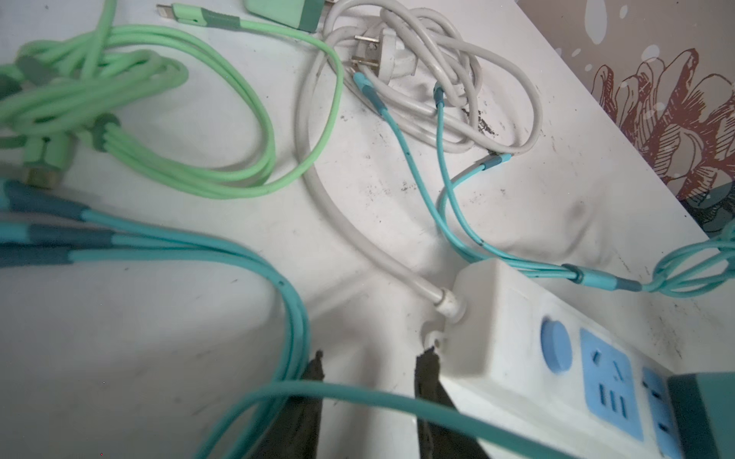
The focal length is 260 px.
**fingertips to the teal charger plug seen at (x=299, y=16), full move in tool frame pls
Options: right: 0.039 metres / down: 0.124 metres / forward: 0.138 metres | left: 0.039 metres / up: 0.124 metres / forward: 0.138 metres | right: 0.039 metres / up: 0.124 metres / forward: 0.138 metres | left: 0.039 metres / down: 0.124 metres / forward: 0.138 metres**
left: 0.039 metres / up: 0.124 metres / forward: 0.138 metres

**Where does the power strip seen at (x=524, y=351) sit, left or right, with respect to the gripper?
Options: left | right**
right

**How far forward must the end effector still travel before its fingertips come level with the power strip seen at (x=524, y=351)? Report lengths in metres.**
0.008 metres

